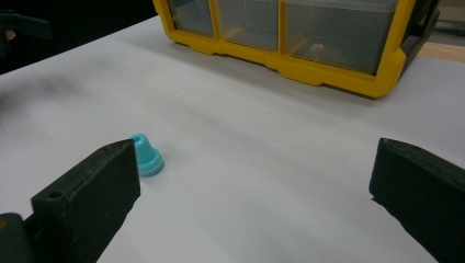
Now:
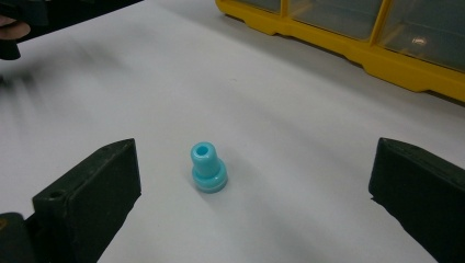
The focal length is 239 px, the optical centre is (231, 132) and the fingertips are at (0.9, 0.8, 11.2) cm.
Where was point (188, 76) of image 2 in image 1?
[139, 93]
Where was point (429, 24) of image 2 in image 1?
[324, 36]
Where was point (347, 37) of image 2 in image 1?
[264, 50]
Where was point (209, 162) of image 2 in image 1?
[143, 148]
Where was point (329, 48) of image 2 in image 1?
[253, 60]
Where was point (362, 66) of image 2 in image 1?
[278, 71]
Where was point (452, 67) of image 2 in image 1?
[338, 65]
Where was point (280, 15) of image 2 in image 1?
[215, 39]
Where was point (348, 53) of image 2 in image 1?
[266, 62]
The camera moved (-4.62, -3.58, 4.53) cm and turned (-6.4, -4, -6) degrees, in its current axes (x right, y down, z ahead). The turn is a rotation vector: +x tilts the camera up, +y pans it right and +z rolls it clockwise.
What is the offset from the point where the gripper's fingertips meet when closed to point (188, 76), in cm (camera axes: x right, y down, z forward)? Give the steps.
Match in image 1: (139, 93)
Lens distortion: small
Corrected for the turn = (139, 93) rotated by (6.4, 4, 6) degrees = (161, 58)
Shift in x = 161 − 188 = -27 px
Pixels from centre = 161 − 231 = -70 px
Depth = (focal length × move right − pixels from centre × move ahead) ÷ shift = (239 × (-4.62) − (-70) × 4.53) ÷ (-27) = (-1104.18 − (-317.1)) ÷ (-27) = -787.08 ÷ (-27) = 29.2 cm
Right of the camera = (x − centre x) × depth ÷ focal length = (188 − 231) × 29.2 ÷ 239 = -5.3 cm
Down from the camera = (y − centre y) × depth ÷ focal length = (76 − 132) × 29.2 ÷ 239 = -6.8 cm
From the fingertips = (right, down, depth) − fingertips = (-5.3, -6.8, 29.2) − (0.9, 0.8, 11.2) = (-6.2, -7.6, 18.0) cm
Would closing now pinch that exact spot? no
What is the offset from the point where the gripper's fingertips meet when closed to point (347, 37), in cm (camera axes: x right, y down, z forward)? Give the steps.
Match in image 1: (264, 50)
Lens distortion: small
Corrected for the turn = (264, 50) rotated by (6.4, 4, 6) degrees = (294, 23)
Shift in x = 294 − 347 = -53 px
Pixels from centre = 294 − 231 = 63 px
Depth = (focal length × move right − pixels from centre × move ahead) ÷ shift = (239 × (-4.62) − 63 × 4.53) ÷ (-53) = (-1104.18 − 285.39) ÷ (-53) = -1389.57 ÷ (-53) = 26.2 cm
Right of the camera = (x − centre x) × depth ÷ focal length = (347 − 231) × 26.2 ÷ 239 = 12.7 cm
Down from the camera = (y − centre y) × depth ÷ focal length = (37 − 132) × 26.2 ÷ 239 = -10.4 cm
From the fingertips = (right, down, depth) − fingertips = (12.7, -10.4, 26.2) − (0.9, 0.8, 11.2) = (11.8, -11.2, 15.0) cm
Would closing now pinch that exact spot? no
